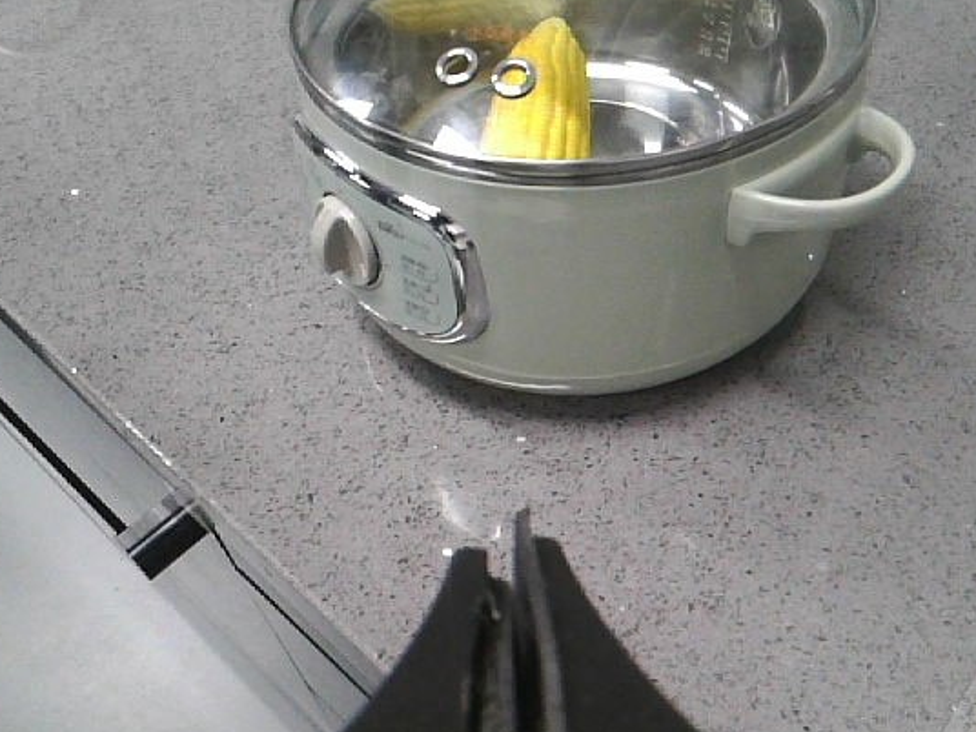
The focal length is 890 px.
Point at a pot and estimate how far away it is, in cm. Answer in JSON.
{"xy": [698, 101], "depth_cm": 45.8}
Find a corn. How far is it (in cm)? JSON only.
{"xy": [543, 122], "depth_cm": 39.9}
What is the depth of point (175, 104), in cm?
60.2
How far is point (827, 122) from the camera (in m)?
0.325
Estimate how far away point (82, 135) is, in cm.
58.5
